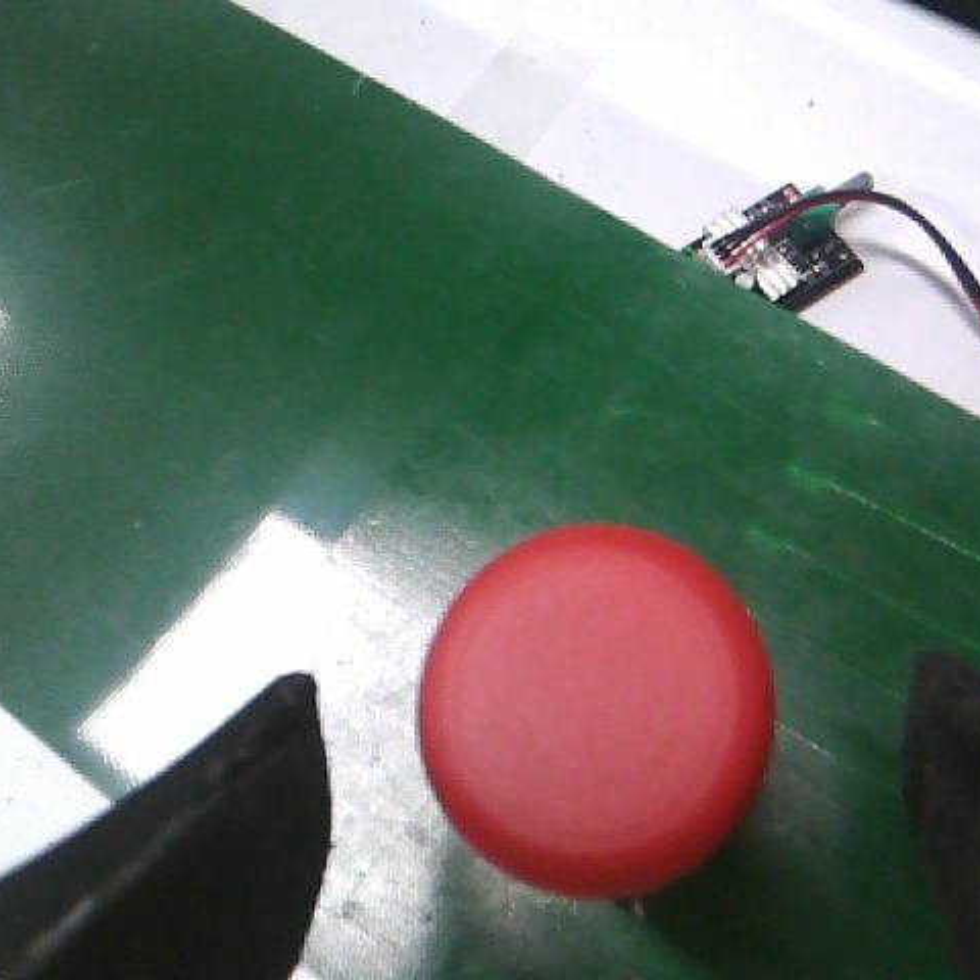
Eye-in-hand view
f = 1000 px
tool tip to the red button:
0.4 inches
